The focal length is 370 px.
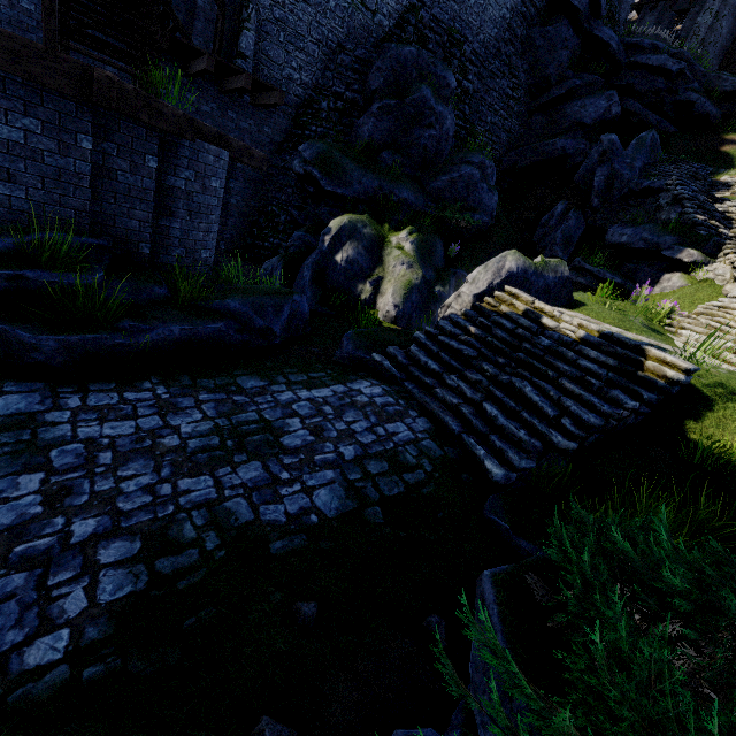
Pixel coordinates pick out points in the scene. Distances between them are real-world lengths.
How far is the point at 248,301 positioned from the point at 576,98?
25485 millimetres

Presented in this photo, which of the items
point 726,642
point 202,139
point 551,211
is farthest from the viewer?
point 551,211

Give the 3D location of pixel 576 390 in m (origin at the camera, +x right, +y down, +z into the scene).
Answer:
(3.33, 0.36, 5.88)

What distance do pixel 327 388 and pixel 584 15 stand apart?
90.8 feet

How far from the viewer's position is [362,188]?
13.8 meters

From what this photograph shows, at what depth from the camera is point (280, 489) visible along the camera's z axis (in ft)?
13.5

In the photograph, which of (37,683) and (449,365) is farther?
(449,365)

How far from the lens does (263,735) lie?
226cm

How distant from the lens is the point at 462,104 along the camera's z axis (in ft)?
64.2

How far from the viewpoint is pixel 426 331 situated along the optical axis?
26.0ft

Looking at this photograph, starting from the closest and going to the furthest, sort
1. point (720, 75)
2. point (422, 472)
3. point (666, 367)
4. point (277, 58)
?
point (422, 472), point (666, 367), point (277, 58), point (720, 75)

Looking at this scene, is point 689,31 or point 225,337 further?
point 689,31

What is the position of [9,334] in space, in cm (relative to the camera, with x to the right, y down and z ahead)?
(-458, -43, 470)

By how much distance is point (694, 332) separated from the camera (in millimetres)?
9094

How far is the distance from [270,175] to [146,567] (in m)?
17.0

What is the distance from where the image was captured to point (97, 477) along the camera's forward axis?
3811mm

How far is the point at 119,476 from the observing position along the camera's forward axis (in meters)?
3.87

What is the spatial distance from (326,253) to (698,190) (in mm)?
15424

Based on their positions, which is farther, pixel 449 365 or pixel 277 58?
pixel 277 58

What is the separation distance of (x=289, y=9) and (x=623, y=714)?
66.7 ft

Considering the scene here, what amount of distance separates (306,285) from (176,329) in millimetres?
5885

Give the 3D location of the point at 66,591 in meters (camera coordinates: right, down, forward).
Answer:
(-2.33, 1.73, 2.84)

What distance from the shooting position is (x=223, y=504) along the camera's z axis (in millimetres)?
3783
